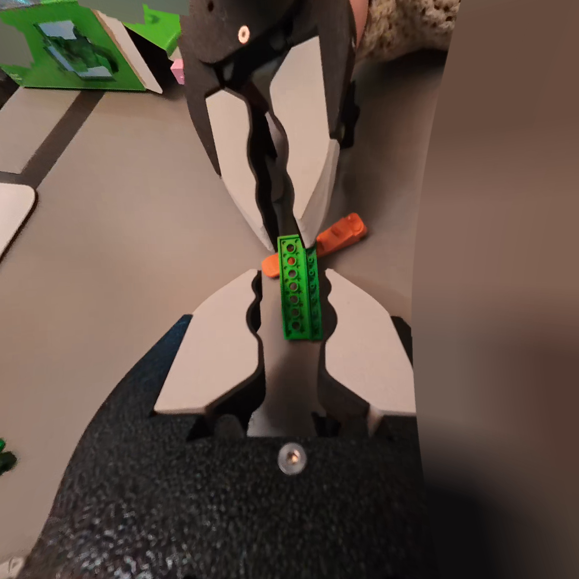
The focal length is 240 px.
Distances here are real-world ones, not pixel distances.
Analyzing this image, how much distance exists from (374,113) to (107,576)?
26.3 cm

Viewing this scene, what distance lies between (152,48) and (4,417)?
0.361 meters

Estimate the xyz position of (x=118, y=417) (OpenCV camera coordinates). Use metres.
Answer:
(-0.042, 0.032, 0.060)

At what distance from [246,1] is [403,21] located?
132mm

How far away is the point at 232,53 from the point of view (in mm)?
119

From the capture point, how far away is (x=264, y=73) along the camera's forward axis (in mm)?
133

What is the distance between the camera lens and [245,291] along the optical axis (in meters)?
0.107

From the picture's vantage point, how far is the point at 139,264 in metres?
0.200

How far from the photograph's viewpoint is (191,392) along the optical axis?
0.066 m

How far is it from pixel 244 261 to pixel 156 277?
74 mm

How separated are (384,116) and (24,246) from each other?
35.3cm

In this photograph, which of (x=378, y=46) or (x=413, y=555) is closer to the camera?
(x=413, y=555)

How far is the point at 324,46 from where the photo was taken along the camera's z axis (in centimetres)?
10.5

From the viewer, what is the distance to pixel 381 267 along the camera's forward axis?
0.507 feet

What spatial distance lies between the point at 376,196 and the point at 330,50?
0.088 meters

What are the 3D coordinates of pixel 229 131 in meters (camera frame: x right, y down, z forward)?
(-0.033, -0.088, 0.135)

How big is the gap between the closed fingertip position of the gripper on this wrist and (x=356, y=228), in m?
0.052

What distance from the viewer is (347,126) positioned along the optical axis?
7.62 inches

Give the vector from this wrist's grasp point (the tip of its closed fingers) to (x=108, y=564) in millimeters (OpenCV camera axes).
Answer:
(-28, 51, -107)

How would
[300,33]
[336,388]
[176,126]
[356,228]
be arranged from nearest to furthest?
[336,388] < [300,33] < [356,228] < [176,126]

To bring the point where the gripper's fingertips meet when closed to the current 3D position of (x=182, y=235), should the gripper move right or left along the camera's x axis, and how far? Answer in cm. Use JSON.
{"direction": "left", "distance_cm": 8.8}

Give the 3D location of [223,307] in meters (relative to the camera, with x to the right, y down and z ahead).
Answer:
(-0.026, 0.007, 0.097)

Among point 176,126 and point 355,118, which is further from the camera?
point 176,126

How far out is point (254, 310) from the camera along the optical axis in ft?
0.328

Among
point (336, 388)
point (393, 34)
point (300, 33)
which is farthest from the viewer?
point (393, 34)

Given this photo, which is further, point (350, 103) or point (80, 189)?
point (80, 189)

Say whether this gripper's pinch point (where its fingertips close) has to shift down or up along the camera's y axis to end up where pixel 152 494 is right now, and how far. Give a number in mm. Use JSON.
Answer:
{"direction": "down", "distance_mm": 47}
